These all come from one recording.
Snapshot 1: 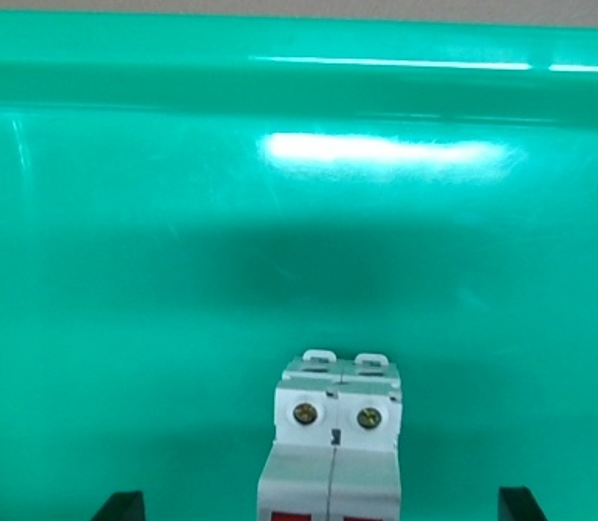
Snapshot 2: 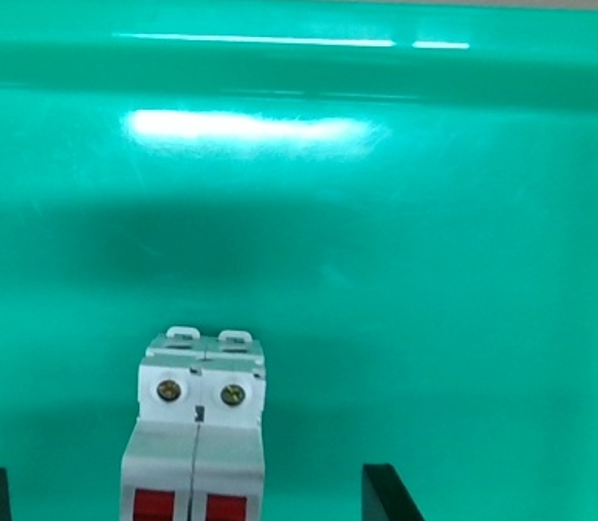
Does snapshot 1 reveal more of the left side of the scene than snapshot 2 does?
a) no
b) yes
b
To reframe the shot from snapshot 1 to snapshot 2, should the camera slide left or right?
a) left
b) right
b
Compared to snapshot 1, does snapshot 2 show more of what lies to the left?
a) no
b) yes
a
